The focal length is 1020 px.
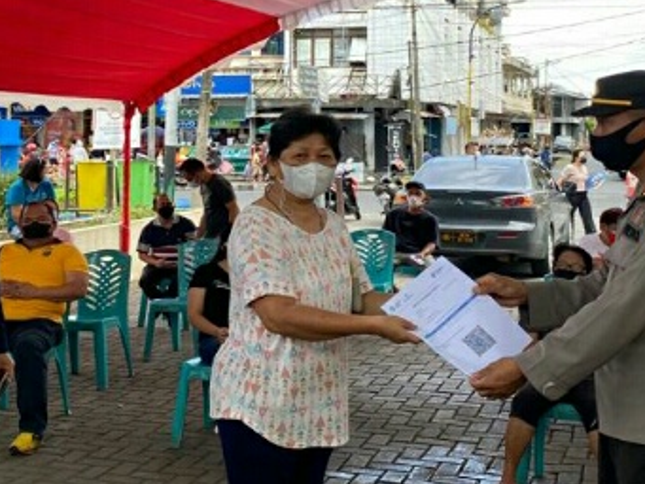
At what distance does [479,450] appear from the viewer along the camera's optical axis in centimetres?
568

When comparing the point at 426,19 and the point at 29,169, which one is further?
the point at 426,19

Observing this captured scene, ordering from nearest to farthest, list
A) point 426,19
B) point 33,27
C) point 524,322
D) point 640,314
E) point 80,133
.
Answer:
point 640,314 < point 524,322 < point 33,27 < point 80,133 < point 426,19

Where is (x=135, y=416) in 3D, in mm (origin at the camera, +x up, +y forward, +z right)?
(-1081, 6368, -1158)

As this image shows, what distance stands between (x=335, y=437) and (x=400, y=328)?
1.35 ft

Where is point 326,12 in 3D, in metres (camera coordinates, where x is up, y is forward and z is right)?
(1.84, 8.12, 0.03)

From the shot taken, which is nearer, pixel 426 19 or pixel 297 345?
pixel 297 345

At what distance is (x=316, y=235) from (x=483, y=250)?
32.3 ft

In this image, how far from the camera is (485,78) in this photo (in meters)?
63.3

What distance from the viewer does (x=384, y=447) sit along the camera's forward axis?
572cm

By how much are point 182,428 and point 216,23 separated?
3.71m

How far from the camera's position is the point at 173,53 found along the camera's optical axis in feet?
30.0

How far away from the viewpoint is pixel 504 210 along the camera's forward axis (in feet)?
41.1

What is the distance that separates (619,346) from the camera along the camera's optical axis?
8.00 feet

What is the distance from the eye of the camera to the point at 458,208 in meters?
12.7

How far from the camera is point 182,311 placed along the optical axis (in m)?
7.85

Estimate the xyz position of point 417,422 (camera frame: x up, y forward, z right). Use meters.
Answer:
(-1.09, 6.26, 0.57)

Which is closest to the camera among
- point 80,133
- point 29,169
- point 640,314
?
point 640,314

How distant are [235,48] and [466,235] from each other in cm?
472

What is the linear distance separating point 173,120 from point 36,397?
8.12 metres

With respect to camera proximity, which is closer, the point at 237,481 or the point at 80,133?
the point at 237,481

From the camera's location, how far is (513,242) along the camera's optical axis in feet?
40.9

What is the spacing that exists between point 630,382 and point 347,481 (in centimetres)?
277
